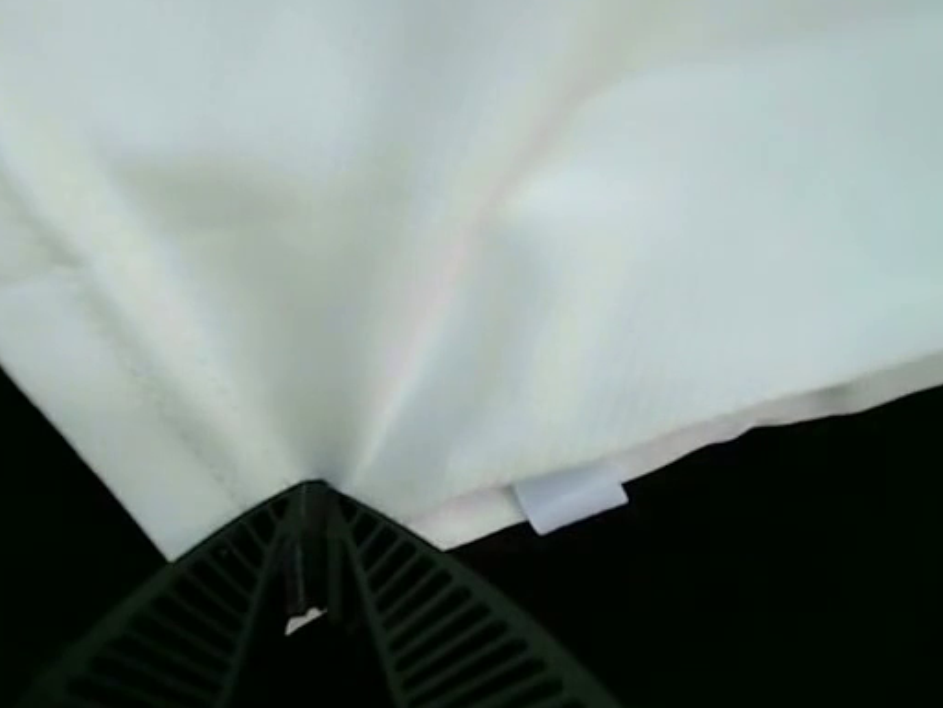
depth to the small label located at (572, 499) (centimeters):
16
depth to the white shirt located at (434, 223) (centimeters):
14
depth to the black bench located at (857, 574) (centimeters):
17
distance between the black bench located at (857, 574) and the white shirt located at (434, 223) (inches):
4
